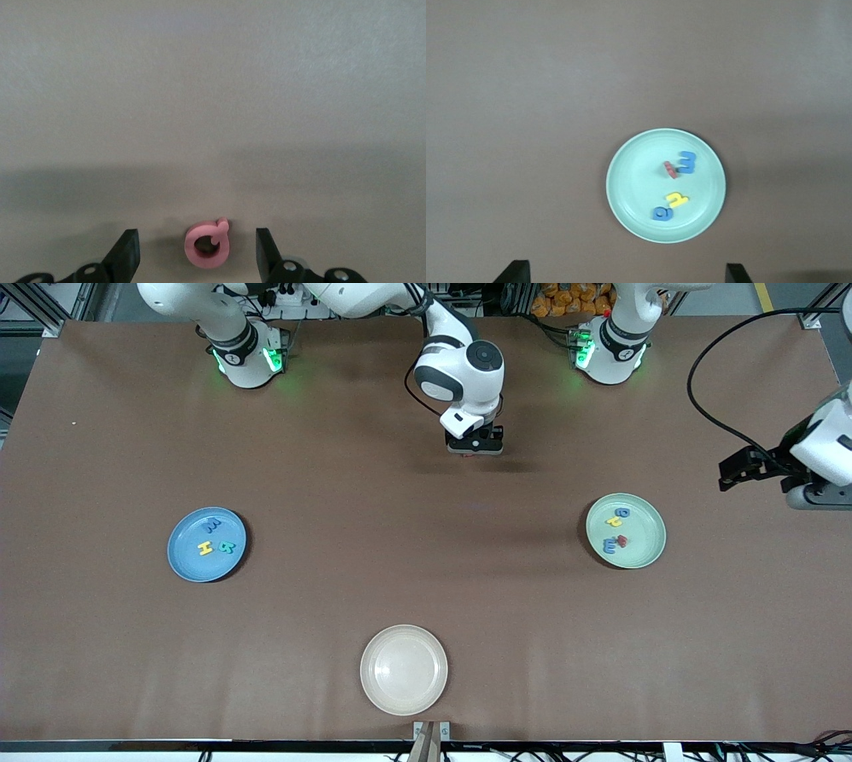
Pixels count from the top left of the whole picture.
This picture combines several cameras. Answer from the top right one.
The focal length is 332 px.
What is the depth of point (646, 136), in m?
0.555
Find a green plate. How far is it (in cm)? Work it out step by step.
Pixel: (634, 185)
Edges: (605, 186), (726, 186)
Apparent size = 726 − 605 = 121 px
Real size ≈ 20.3 cm
Distance = focal length × real size / apparent size = 332 × 20.3 / 121 = 55.7 cm
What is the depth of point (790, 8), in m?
0.526
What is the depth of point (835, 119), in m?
0.550
